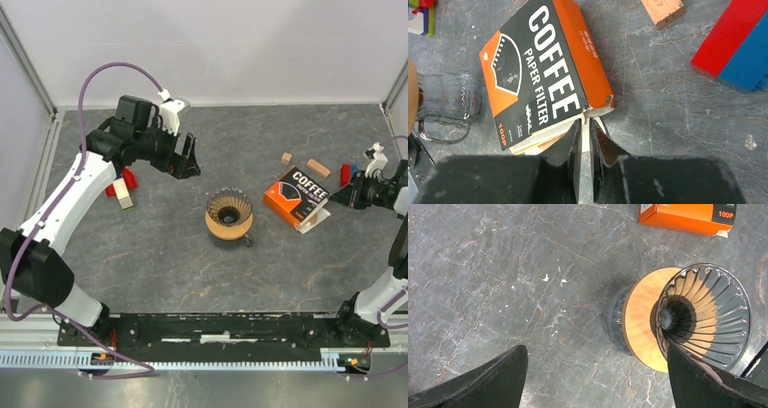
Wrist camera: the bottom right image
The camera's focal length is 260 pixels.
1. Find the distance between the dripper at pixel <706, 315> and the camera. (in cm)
28.2cm.
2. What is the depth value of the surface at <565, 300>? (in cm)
36.9cm.
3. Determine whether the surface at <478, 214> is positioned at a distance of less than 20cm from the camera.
Nope.
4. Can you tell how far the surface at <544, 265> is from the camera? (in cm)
36.4cm.
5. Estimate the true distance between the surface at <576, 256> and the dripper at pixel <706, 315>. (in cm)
19.3cm.
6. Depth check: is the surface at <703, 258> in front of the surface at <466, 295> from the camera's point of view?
Nope.
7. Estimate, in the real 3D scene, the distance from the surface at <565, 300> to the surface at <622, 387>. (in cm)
15.6cm.
